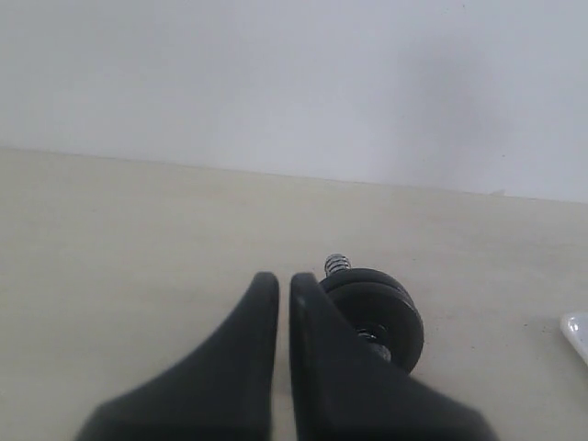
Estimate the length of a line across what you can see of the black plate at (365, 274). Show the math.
Physical span ≈ 9.7 cm
Edges: (327, 259), (422, 349)
Apparent span = √((422 − 327)² + (349 − 259)²) = 131 px
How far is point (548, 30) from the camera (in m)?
0.56
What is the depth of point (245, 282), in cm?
42.5
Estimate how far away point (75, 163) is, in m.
0.65
